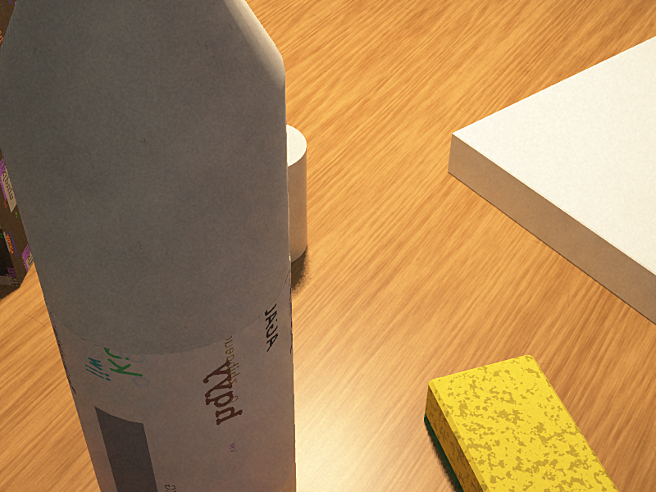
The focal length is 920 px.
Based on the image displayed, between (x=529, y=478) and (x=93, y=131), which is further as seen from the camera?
(x=529, y=478)

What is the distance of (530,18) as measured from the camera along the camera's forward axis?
2.529 feet

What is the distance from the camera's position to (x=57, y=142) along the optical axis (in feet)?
0.80

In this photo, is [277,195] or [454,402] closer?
[277,195]

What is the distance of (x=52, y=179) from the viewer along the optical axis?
0.830 ft

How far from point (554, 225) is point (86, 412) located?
12.56 inches

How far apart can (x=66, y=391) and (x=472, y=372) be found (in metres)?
0.21

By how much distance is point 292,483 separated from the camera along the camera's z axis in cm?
40.9

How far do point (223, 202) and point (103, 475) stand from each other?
0.516 ft

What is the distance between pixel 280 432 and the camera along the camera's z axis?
365mm

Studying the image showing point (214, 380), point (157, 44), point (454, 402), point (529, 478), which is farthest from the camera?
point (454, 402)

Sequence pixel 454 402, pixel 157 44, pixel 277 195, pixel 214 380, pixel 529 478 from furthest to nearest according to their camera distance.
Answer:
pixel 454 402 > pixel 529 478 > pixel 214 380 > pixel 277 195 > pixel 157 44

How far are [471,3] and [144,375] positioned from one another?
0.58m

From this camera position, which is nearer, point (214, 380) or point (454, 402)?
point (214, 380)

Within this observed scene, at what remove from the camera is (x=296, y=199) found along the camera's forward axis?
20.59 inches

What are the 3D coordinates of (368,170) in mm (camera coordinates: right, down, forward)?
(27, -50, 618)

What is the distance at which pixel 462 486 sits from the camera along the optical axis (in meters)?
0.43

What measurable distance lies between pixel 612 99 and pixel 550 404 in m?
0.27

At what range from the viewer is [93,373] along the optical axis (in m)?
0.31

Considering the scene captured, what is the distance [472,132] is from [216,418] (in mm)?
330

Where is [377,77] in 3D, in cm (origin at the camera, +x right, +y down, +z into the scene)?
(3.8, -12.9, 70.2)

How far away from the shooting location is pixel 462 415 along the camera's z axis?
1.413 ft

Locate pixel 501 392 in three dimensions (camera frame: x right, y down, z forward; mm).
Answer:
(83, 70, 441)
